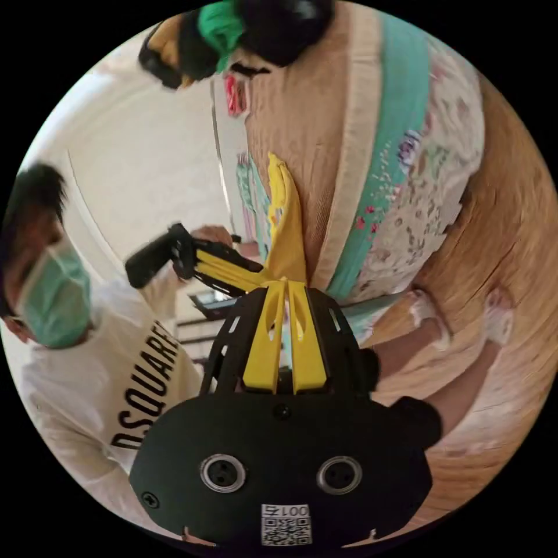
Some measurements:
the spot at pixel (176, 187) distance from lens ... 188 centimetres
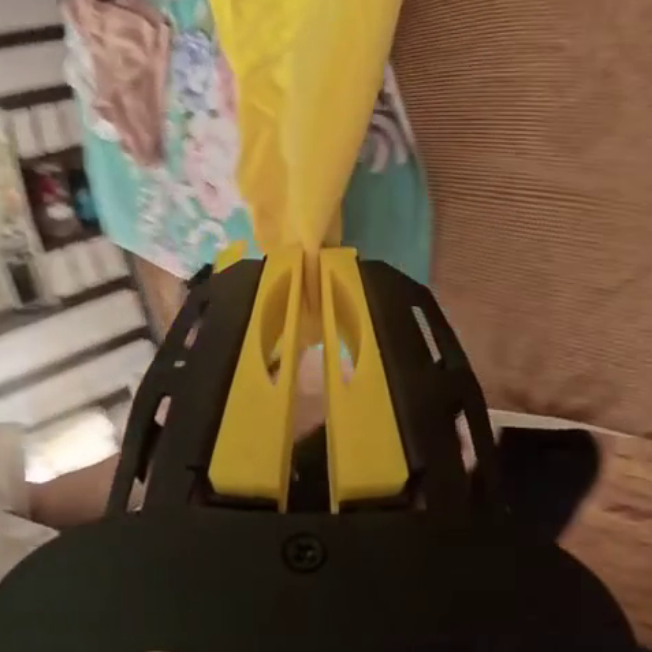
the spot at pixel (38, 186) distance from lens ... 280 centimetres
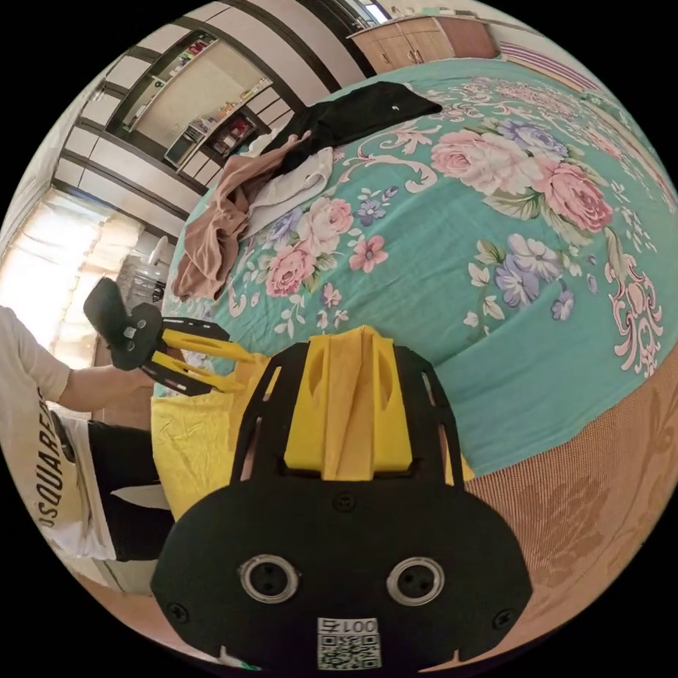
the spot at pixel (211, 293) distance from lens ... 36 centimetres
